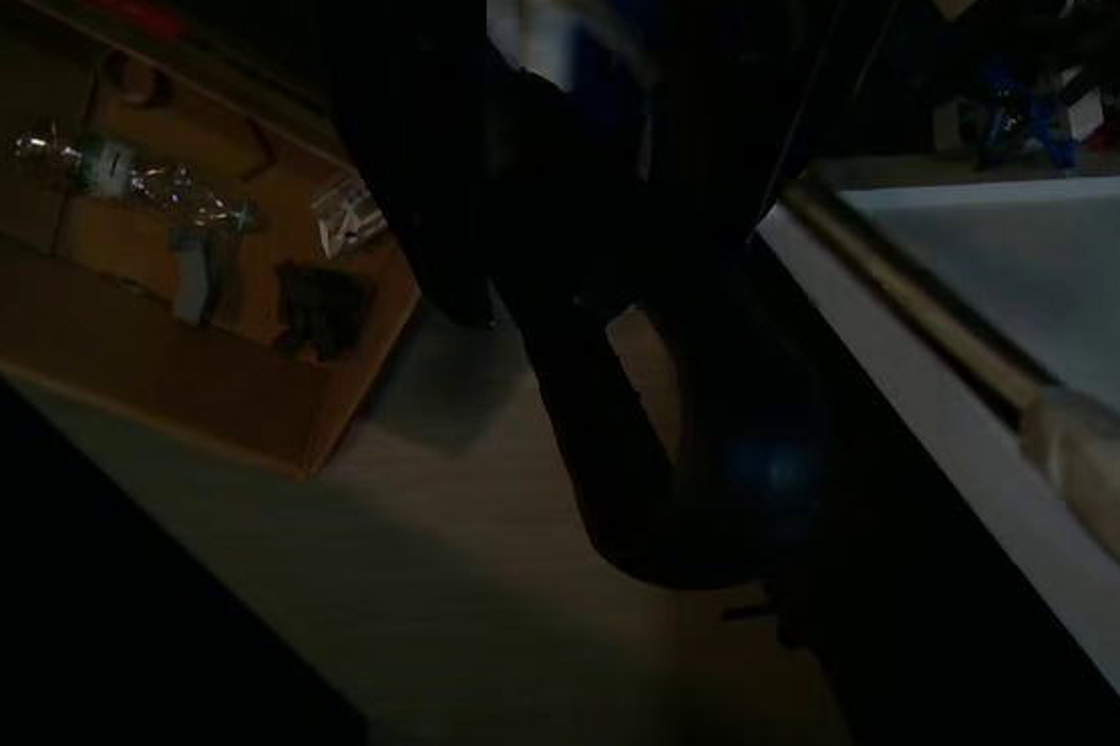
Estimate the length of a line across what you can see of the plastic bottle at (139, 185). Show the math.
Real span ≈ 4.9 cm
Edges: (133, 206), (150, 150)
Span in pixels = √((150 - 133)² + (206 - 150)²) = 59 px
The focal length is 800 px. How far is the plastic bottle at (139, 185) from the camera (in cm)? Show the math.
Depth = focal length · real span / span in pixels = 800 · 4.9 / 59 = 66.4 cm
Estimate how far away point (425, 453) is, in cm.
86.1
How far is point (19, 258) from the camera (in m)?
0.686
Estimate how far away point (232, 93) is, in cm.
52.5
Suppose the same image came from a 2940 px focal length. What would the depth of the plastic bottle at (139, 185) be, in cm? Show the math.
Depth = focal length · real span / span in pixels = 2940 · 4.9 / 59 = 244.2 cm
